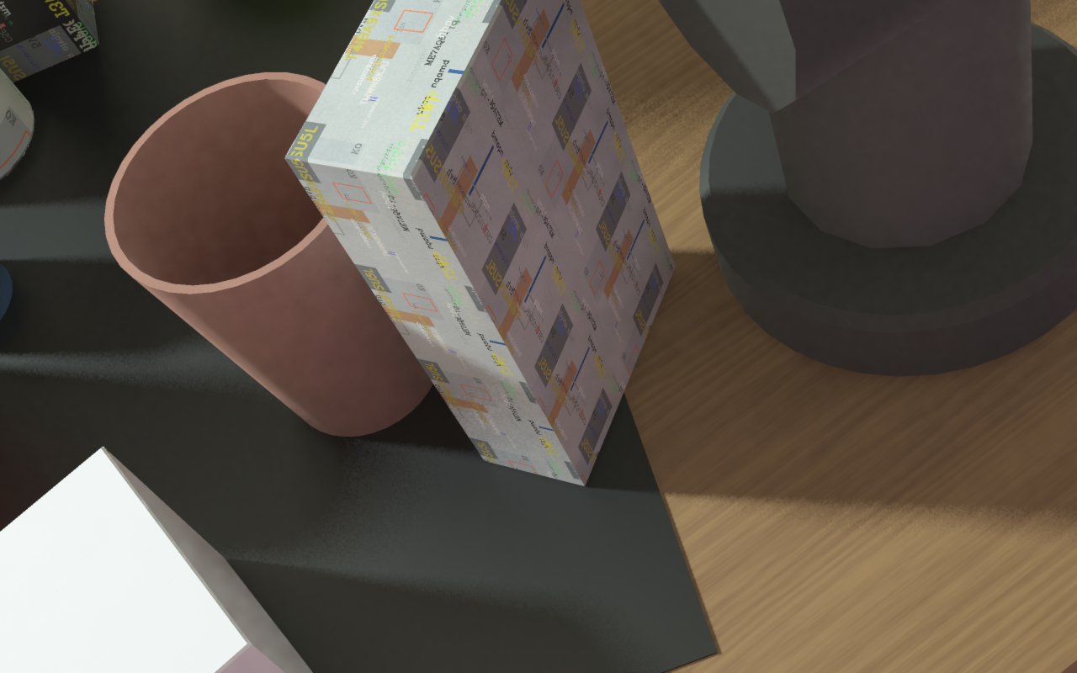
- the spot at <587, 312> z distance from camera: 0.478 m
- the box seen at <494, 215> depth estimate: 0.409 m
- the cup seen at <237, 221> behind the spot at <419, 7> (depth): 0.125 m
- the spot at <1058, 153> camera depth: 0.481 m
- depth reading for the spot at <147, 181>: 0.490 m
- the spot at <165, 352> camera depth: 0.588 m
- the spot at <1044, 84> z-depth: 0.497 m
- the spot at <925, 412> depth (from camera): 0.484 m
